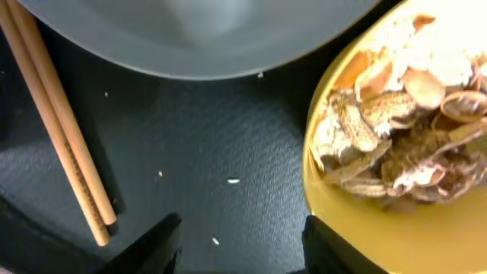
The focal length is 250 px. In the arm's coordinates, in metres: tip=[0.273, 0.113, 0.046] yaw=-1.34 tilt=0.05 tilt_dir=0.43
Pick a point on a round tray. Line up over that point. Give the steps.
Round tray: at (227, 137)
Spot straight below the gripper: (242, 162)
Offset right in the picture ≈ -0.009 m
Offset up in the picture ≈ 0.015 m
Picture right, in the arm's axes = (cos(yaw), sin(yaw)) = (cos(-1.34), sin(-1.34)) = (0.229, -0.973)
Picture up, in the arm's axes = (-sin(yaw), cos(yaw)) = (0.973, 0.229)
Move = offset right × picture right + offset up × picture up = -0.009 × (0.229, -0.973) + 0.015 × (0.973, 0.229) = (0.013, 0.012) m
Goal = tip + move = (0.273, 0.113) + (0.013, 0.012) = (0.286, 0.125) m
Distance to move = √(0.013² + 0.012²) = 0.018 m
Lined up before moving (within 0.02 m)? 0.018 < 0.02, so yes
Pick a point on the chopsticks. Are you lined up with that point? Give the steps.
Chopsticks: at (56, 130)
Spot straight below the gripper: (242, 162)
Offset right in the picture ≈ -0.102 m
Offset up in the picture ≈ 0.021 m
Picture right, in the arm's axes = (cos(yaw), sin(yaw)) = (cos(-1.34), sin(-1.34)) = (0.229, -0.973)
Picture up, in the arm's axes = (-sin(yaw), cos(yaw)) = (0.973, 0.229)
Move = offset right × picture right + offset up × picture up = -0.102 × (0.229, -0.973) + 0.021 × (0.973, 0.229) = (-0.003, 0.104) m
Goal = tip + move = (0.273, 0.113) + (-0.003, 0.104) = (0.270, 0.217) m
Distance to move = √((-0.003)² + 0.104²) = 0.104 m
Lined up (within 0.02 m)? 0.104 ≥ 0.02, so no
